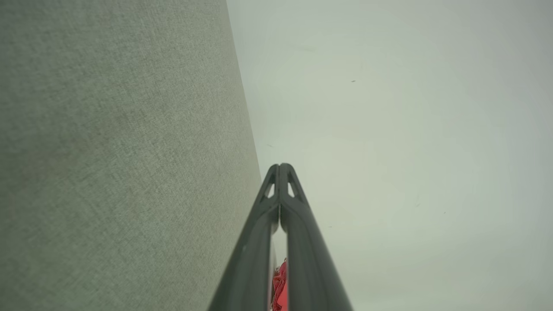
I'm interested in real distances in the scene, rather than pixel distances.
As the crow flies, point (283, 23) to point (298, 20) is 3.4 cm.
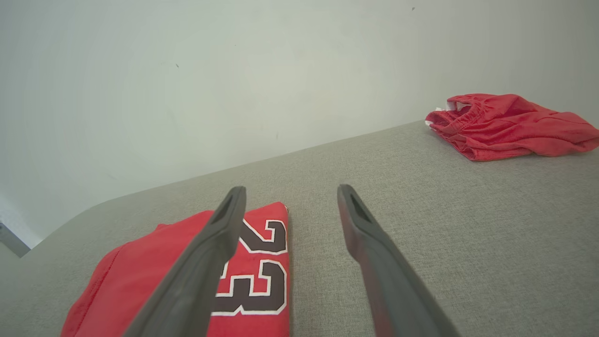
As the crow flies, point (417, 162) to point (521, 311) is 20.5 cm.
